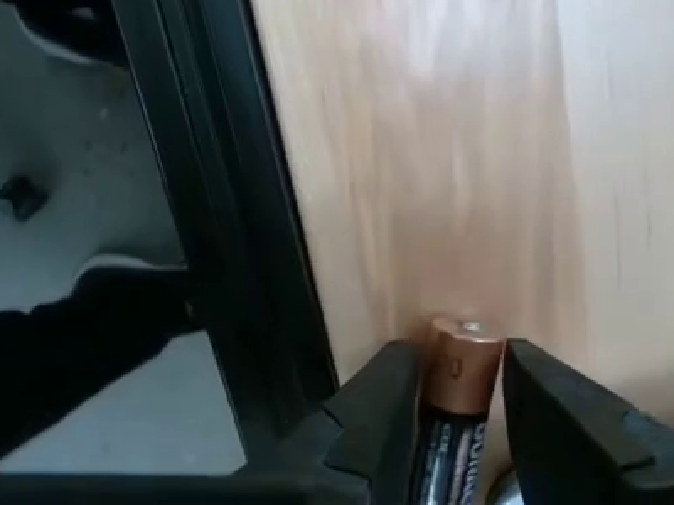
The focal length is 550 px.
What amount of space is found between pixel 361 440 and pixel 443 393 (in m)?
0.033

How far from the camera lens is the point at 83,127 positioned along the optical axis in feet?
2.487

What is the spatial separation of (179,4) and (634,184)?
89mm

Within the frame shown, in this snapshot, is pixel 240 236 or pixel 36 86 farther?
pixel 36 86

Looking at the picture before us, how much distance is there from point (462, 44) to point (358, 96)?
21 mm

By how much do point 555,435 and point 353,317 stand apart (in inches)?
1.63

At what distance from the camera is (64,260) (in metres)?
0.781

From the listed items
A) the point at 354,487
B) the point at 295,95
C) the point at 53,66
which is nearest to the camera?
the point at 354,487

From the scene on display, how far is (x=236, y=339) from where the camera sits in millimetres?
102

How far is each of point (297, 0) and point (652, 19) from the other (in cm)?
6.6

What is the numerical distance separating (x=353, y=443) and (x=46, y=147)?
802 millimetres

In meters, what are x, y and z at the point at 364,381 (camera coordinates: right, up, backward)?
(0.005, -0.020, -0.084)

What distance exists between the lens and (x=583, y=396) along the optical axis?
73 mm

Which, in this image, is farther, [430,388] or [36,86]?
[36,86]

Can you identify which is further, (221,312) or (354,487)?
(221,312)

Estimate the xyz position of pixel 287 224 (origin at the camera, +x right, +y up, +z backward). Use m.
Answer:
(-0.008, 0.005, -0.096)

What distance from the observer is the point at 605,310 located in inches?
4.20

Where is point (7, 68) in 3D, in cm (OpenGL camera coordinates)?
(-40.4, 22.8, -73.3)

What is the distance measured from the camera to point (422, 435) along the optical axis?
0.097 metres

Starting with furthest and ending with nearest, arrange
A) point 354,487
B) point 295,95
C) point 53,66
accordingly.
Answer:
point 53,66 → point 295,95 → point 354,487

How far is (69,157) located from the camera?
2.499ft

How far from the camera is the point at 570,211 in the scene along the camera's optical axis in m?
0.101

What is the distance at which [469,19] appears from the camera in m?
0.093
